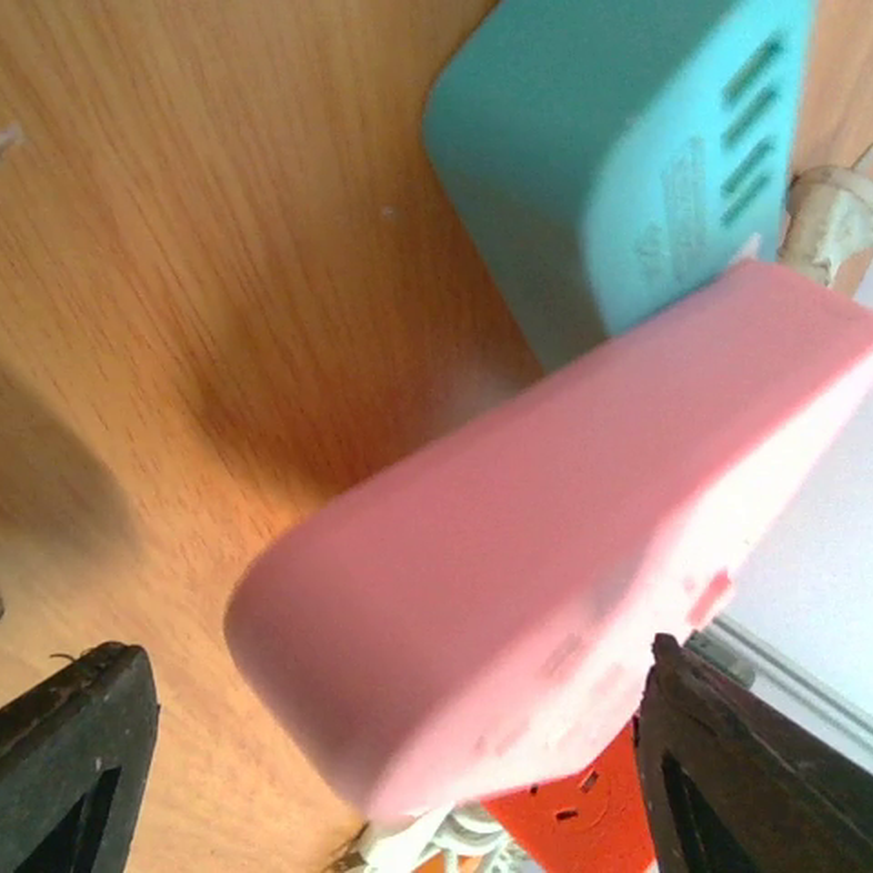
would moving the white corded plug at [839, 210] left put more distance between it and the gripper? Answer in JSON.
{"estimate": false}

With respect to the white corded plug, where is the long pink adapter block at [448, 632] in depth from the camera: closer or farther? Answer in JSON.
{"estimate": "closer"}

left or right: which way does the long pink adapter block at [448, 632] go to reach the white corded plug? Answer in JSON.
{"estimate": "right"}

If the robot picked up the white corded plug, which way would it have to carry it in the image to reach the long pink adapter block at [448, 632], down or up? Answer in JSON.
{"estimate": "down"}

